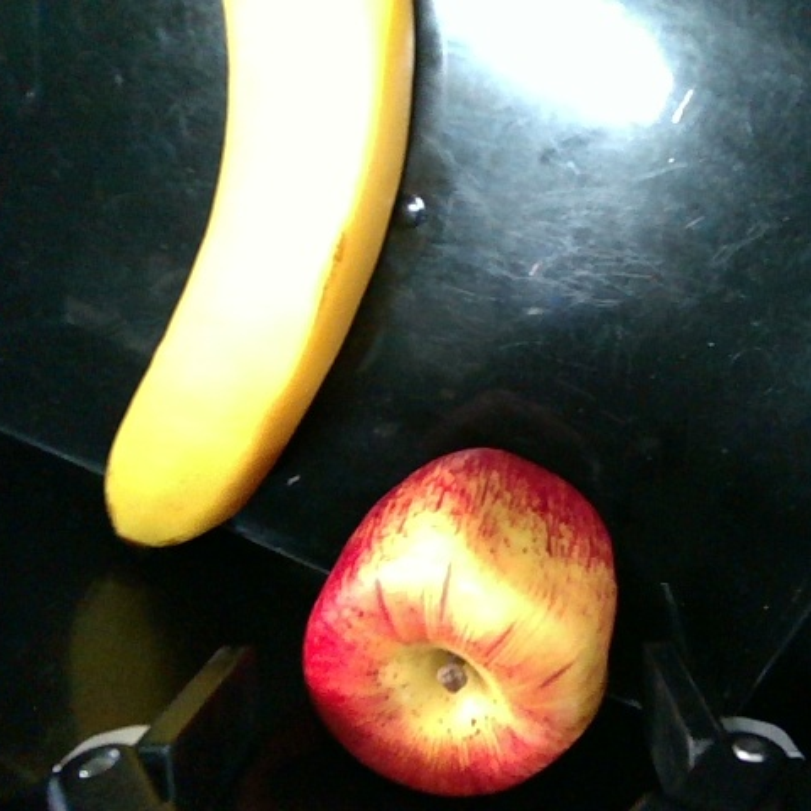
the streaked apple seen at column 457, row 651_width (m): 0.07
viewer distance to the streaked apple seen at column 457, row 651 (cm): 13
